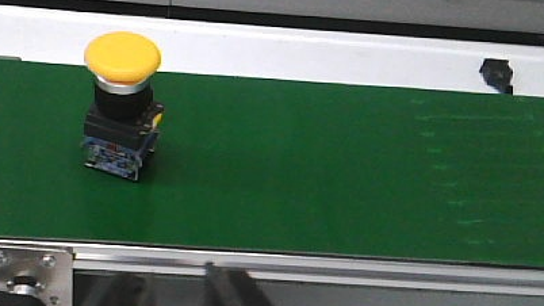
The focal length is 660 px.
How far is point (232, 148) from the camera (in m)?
0.396
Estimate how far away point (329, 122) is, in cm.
42.0
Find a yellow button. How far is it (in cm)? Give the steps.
Pixel: (123, 56)
Edge pixels: (85, 58), (160, 58)
Apparent size = 160 - 85 = 75 px
Real size ≈ 3.7 cm
Depth = focal length · real size / apparent size = 660 · 3.7 / 75 = 32.6 cm
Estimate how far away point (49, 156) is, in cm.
37.9
